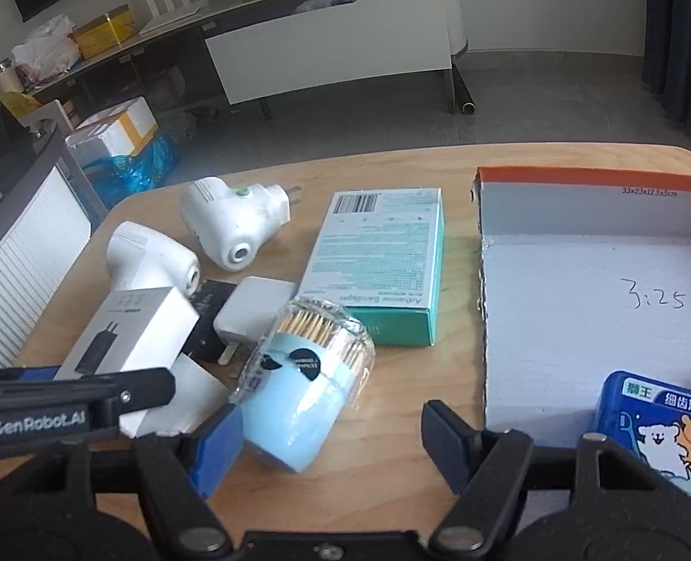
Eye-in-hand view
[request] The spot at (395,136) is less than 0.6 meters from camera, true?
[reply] no
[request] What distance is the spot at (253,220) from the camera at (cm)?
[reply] Close to 28.2 centimeters.
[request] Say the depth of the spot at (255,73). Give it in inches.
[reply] 41.8 inches from the camera.
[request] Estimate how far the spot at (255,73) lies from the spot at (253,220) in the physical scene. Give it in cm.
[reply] Best guess: 94.9 centimeters.
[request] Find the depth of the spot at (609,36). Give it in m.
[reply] The spot at (609,36) sits about 1.220 meters away.
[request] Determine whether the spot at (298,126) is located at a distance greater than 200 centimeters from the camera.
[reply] no
